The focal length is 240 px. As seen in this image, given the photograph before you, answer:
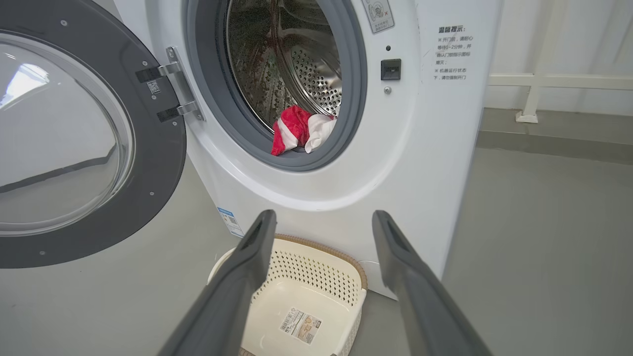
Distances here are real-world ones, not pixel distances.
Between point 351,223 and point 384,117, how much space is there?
198 millimetres

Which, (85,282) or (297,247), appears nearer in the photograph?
(297,247)

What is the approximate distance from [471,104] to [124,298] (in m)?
0.910

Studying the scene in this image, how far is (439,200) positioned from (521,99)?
1068mm

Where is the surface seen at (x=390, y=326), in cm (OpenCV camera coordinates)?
(15.8, 26.8, 50.7)

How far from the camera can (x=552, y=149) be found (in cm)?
85.8

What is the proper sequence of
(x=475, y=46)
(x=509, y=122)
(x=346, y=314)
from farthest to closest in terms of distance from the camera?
(x=509, y=122), (x=346, y=314), (x=475, y=46)

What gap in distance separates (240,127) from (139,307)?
1.853 feet

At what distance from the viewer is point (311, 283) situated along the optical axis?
1.971ft

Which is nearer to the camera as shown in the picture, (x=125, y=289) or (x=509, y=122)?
(x=125, y=289)

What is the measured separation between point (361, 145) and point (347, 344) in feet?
1.073

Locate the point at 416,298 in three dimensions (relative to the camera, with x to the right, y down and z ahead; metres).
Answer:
(0.028, 0.028, 0.067)

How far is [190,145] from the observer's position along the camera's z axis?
22.49 inches

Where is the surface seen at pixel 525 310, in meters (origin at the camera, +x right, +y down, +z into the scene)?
(0.435, 0.231, 0.482)

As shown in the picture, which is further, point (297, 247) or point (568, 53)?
point (568, 53)

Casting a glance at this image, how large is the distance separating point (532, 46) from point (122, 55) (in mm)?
1276

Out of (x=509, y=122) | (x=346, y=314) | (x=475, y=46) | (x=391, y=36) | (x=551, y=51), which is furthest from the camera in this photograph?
(x=509, y=122)

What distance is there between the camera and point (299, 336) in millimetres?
519

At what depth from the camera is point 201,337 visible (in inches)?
2.24

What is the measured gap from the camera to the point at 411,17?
9.15 inches

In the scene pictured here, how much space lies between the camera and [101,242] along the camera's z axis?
18.61 inches

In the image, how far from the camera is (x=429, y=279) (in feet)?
0.235

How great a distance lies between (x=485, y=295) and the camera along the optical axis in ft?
1.712
